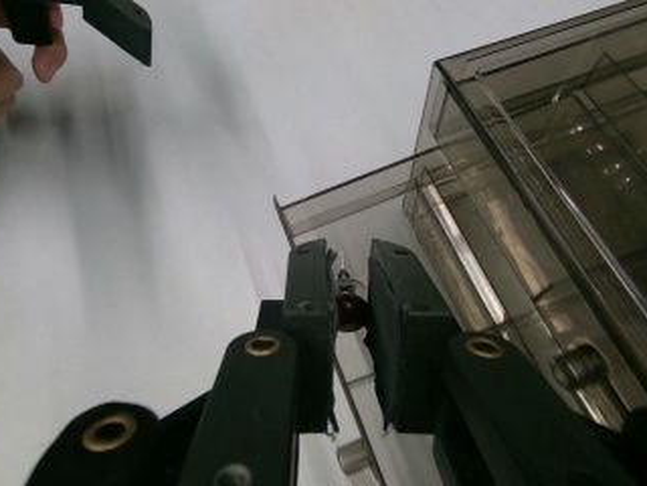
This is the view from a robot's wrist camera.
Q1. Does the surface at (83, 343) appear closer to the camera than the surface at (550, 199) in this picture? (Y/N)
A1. N

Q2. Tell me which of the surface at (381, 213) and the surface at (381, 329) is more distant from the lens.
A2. surface at (381, 213)

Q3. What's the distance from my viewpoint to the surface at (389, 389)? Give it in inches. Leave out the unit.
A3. 3.1

